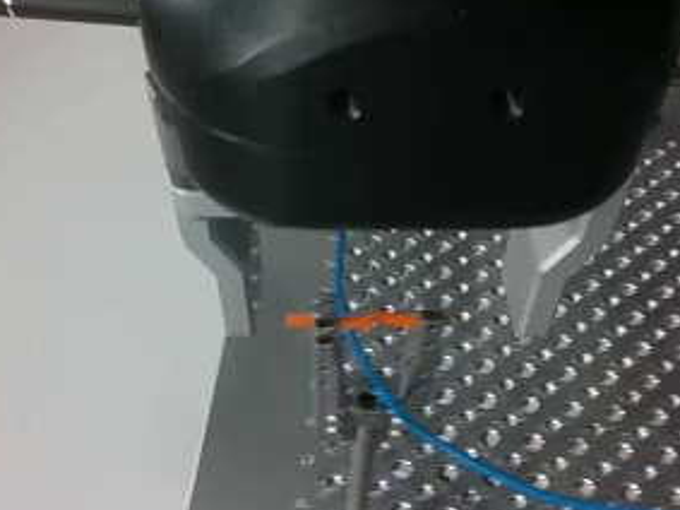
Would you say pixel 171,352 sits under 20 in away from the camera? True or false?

true

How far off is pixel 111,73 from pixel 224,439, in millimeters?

345 mm

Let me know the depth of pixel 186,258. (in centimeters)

42.0 cm

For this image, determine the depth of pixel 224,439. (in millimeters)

335 mm

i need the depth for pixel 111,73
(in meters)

0.567 m

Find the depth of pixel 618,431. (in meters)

0.343 m

